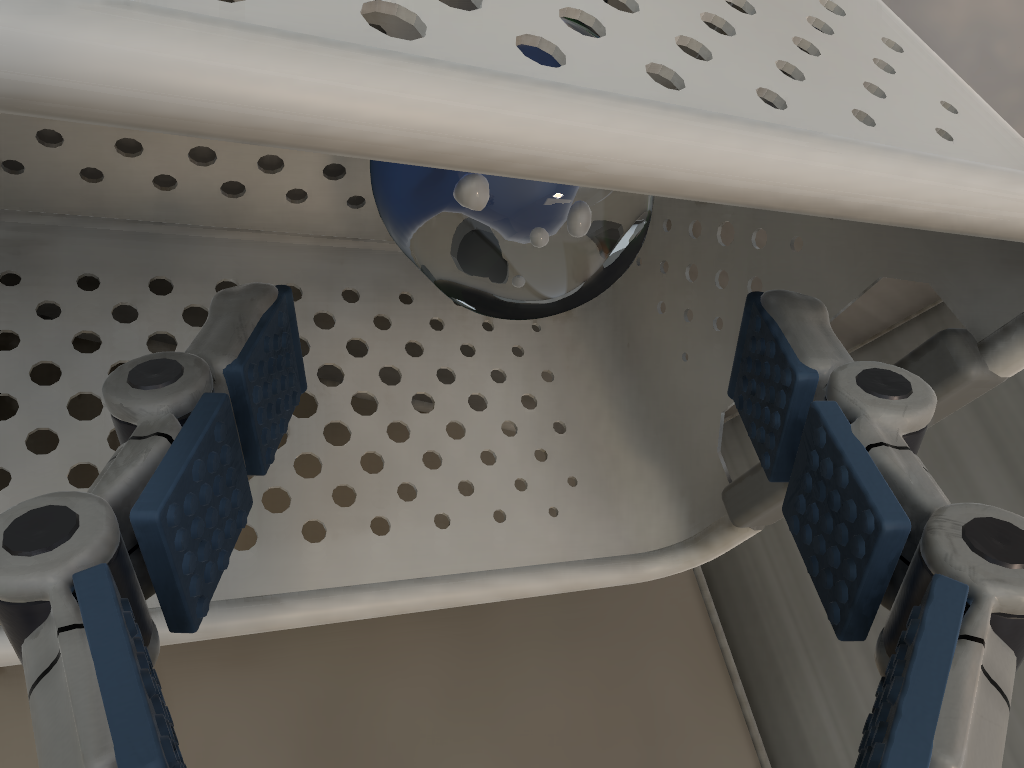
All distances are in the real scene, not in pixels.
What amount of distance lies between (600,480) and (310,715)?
0.113 metres

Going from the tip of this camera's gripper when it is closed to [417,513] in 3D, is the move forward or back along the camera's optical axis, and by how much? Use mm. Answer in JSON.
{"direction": "forward", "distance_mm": 72}

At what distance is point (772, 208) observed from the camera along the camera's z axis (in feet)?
0.292

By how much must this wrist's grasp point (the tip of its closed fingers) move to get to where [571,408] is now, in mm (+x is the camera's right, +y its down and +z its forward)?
(18, 10, 108)

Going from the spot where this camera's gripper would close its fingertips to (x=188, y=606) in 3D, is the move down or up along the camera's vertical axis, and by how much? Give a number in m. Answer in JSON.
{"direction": "down", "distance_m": 0.031}

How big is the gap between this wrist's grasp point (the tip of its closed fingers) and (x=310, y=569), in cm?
8.9

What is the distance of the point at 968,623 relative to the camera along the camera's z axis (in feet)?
0.268

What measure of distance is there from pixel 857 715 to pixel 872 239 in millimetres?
276

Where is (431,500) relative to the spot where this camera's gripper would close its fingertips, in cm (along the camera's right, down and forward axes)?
(-2.3, 3.4, 7.6)

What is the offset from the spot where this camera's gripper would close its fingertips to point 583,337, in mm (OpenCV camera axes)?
(22, -13, 120)

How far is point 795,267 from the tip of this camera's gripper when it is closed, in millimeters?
89

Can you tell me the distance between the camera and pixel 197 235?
8.75 inches

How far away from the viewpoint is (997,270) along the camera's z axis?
0.491 feet

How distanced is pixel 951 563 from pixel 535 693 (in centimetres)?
24.5

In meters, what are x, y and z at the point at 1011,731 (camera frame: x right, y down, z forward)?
(0.203, 0.141, 0.320)

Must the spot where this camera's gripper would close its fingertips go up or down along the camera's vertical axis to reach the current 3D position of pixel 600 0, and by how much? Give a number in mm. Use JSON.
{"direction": "up", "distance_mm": 48}

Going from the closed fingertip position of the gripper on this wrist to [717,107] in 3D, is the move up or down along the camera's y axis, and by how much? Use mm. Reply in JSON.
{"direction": "up", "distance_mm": 31}

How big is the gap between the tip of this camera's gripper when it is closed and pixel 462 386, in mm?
97

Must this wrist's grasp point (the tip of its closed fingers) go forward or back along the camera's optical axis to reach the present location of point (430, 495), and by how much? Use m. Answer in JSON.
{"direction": "forward", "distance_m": 0.076}

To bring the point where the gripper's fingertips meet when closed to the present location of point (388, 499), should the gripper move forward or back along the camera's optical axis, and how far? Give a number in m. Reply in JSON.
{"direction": "forward", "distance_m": 0.071}
